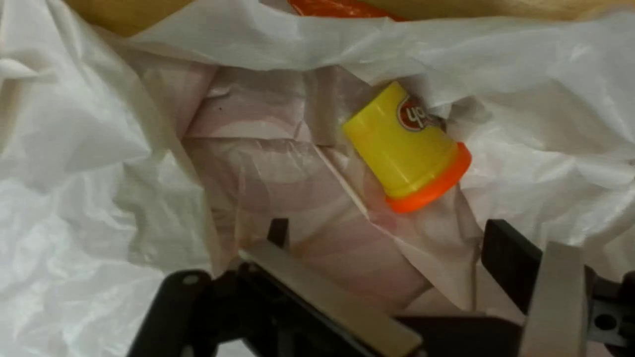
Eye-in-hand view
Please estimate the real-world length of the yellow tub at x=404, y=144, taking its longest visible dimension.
5.7 centimeters.
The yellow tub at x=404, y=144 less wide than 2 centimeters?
No.
